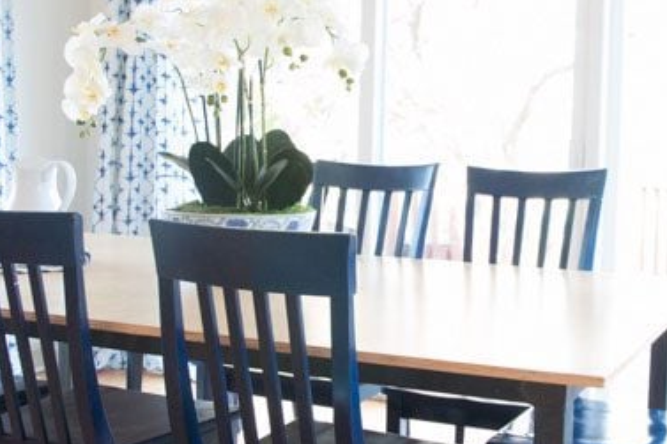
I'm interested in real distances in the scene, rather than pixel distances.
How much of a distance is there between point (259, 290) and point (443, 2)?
115 inches

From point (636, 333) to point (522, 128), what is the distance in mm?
2311

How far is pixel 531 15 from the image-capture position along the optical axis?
159 inches

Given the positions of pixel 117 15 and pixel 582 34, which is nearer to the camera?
pixel 582 34

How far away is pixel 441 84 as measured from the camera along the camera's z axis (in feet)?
14.1

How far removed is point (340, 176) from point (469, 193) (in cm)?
43

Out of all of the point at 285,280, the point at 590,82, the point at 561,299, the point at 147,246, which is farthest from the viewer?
the point at 590,82

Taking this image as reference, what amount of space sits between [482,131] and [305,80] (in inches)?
74.5

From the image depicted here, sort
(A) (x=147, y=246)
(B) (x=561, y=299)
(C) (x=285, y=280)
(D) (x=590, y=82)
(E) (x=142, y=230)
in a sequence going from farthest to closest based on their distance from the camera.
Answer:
(E) (x=142, y=230) > (D) (x=590, y=82) > (A) (x=147, y=246) > (B) (x=561, y=299) > (C) (x=285, y=280)

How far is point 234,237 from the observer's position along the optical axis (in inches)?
63.6

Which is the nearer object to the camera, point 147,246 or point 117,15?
point 147,246

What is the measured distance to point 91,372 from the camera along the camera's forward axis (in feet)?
6.31

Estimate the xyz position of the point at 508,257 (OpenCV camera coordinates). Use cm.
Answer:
(78, 16, 447)

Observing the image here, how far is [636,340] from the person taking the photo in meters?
1.80

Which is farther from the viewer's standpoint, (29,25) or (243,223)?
(29,25)

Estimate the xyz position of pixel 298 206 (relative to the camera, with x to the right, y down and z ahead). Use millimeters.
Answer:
(-82, -38, 2422)

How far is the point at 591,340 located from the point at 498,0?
2.60 meters

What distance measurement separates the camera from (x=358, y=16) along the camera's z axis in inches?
175

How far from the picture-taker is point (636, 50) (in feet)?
12.6

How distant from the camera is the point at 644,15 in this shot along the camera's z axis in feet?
12.6

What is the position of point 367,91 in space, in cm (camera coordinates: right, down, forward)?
(15, -57, 440)

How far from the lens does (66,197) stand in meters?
2.90

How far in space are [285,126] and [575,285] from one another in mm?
825
